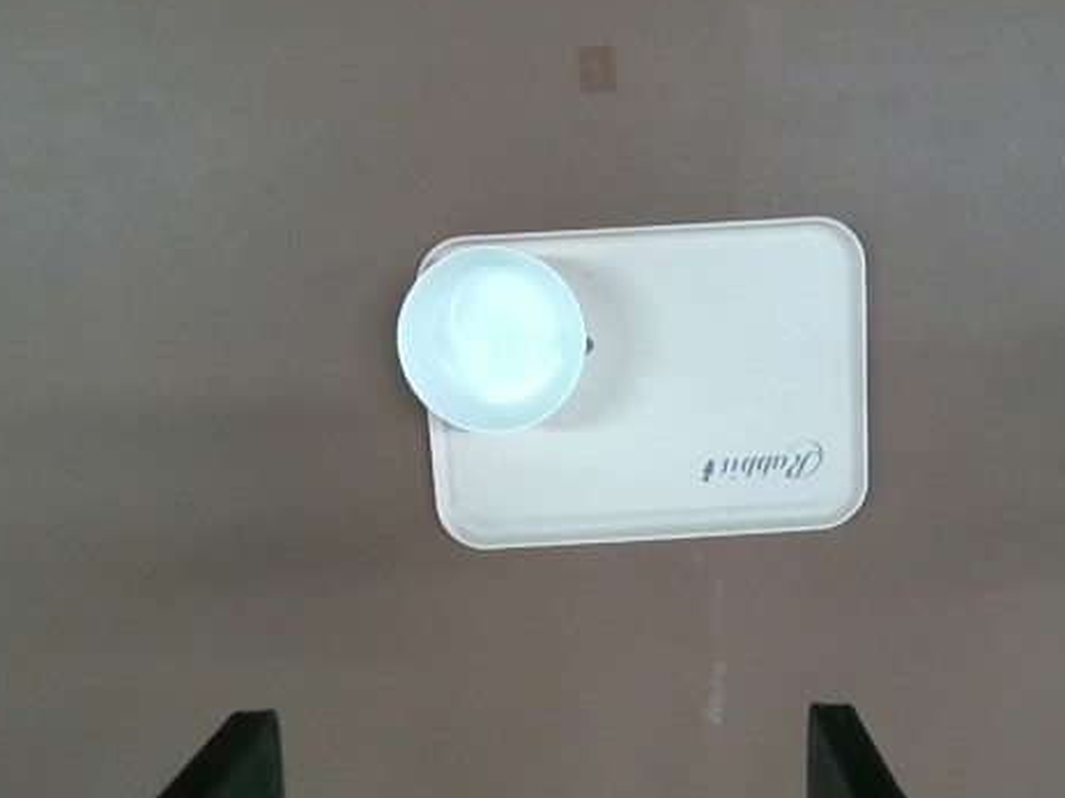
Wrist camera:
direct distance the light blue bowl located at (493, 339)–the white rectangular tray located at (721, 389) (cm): 16.2
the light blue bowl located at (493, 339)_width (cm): 11.9
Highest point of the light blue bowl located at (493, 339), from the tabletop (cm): 4.5
